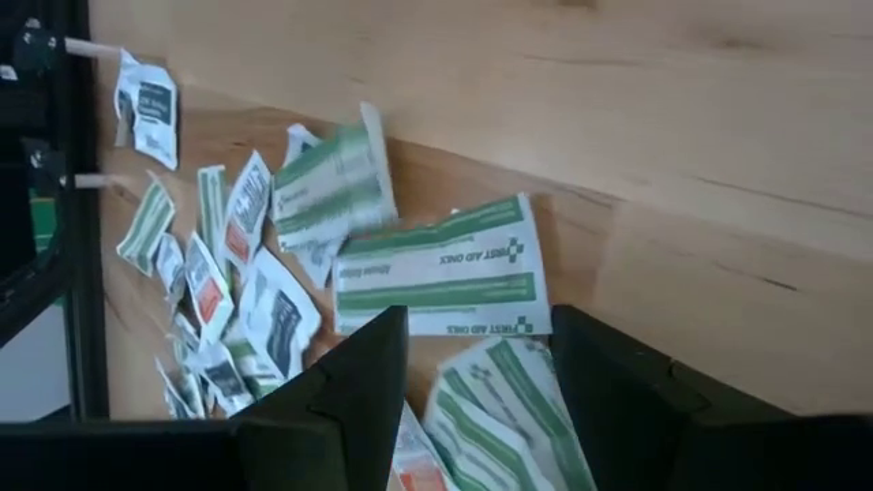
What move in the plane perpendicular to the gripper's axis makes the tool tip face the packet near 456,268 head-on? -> left: 0.7 centimeters, up: 0.4 centimeters
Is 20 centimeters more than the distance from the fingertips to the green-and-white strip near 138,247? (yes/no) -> no
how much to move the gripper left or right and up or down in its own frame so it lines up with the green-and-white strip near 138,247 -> left: 22.4 centimeters, down: 5.3 centimeters
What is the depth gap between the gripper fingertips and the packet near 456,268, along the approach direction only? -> 2.4 centimeters
